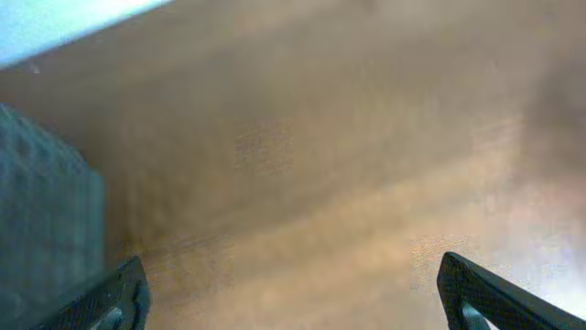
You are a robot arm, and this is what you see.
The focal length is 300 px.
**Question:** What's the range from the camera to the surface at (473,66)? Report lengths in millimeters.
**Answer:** 358 millimeters

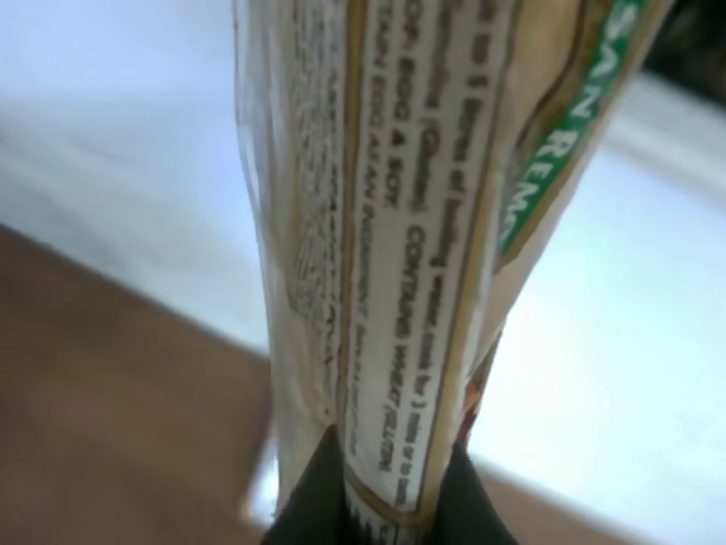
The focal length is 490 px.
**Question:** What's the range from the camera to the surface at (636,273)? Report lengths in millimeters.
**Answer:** 309 millimeters

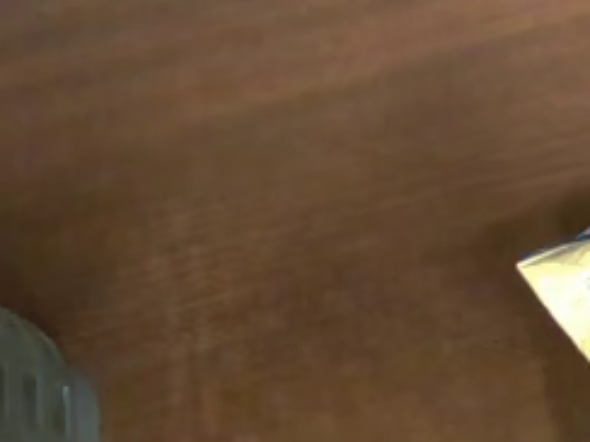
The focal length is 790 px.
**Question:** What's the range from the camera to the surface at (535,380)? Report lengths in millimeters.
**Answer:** 345 millimeters

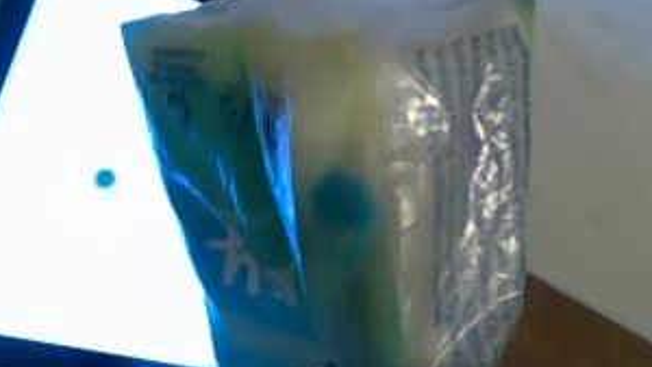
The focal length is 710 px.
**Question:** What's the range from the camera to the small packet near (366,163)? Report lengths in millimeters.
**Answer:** 64 millimeters

